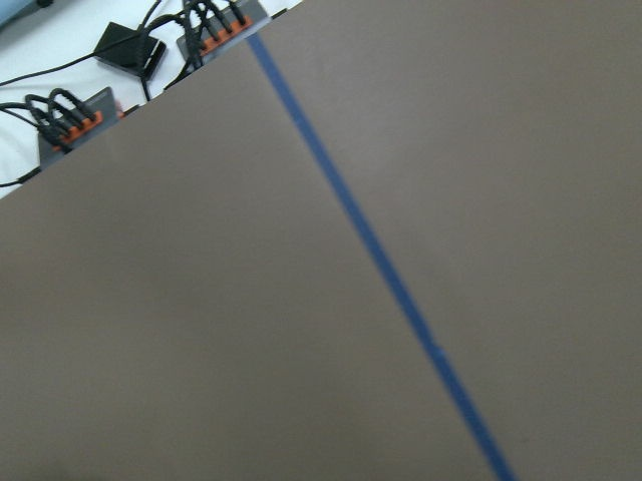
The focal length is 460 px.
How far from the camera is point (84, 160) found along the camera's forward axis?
0.367 meters

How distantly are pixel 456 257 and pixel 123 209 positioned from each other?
247mm

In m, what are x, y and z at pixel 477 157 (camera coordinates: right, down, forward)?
(0.106, -0.055, 0.315)

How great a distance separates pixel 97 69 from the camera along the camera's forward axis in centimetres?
49.6

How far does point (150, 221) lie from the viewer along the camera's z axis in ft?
1.142

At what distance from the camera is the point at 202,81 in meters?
0.362

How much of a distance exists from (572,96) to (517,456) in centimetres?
23.5

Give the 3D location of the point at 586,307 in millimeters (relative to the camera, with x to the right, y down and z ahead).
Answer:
(163, 42, 286)

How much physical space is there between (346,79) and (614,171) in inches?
7.52

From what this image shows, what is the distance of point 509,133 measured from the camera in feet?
1.033

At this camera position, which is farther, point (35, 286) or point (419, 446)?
point (35, 286)

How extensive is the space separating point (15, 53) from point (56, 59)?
5.8 centimetres

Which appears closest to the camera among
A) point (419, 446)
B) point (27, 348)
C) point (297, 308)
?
point (419, 446)

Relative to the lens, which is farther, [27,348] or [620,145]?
[27,348]

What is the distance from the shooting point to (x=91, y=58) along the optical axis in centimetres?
50.2

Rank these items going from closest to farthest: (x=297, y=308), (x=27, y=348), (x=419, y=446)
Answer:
(x=419, y=446), (x=297, y=308), (x=27, y=348)

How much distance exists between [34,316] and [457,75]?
35.9cm

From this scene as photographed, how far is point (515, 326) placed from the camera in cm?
29.1

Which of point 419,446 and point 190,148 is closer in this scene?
point 419,446

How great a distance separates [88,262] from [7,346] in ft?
0.288

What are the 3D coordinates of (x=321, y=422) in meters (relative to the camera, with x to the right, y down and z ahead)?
(-0.001, 0.119, 0.300)

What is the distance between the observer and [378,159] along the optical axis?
0.327m

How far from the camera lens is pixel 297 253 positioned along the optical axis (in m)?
0.325
